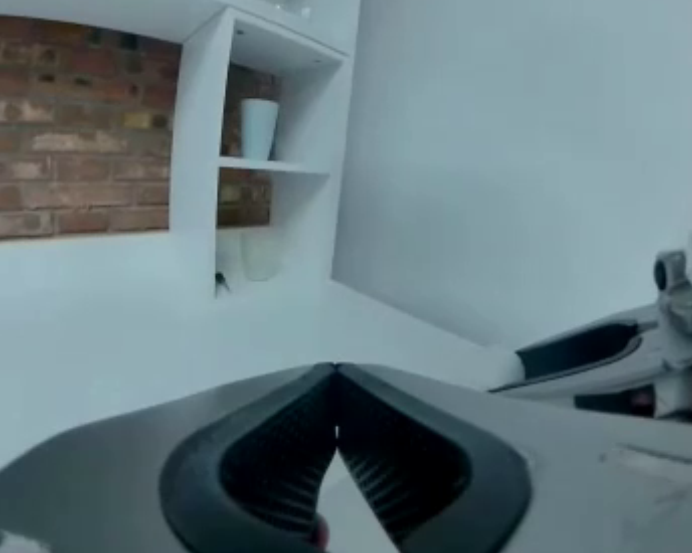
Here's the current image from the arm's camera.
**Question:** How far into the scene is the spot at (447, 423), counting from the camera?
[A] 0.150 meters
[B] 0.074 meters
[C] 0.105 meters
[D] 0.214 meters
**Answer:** B

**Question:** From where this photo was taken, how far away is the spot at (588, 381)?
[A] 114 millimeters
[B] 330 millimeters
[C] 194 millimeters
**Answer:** A

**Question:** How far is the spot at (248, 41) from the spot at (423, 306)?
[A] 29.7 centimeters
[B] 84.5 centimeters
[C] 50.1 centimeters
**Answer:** B

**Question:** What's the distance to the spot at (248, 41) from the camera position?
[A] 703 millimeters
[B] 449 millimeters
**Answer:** B

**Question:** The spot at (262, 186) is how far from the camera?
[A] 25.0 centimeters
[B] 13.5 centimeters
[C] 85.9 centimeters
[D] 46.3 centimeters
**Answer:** C

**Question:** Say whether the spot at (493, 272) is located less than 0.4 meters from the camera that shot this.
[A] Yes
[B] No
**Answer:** B

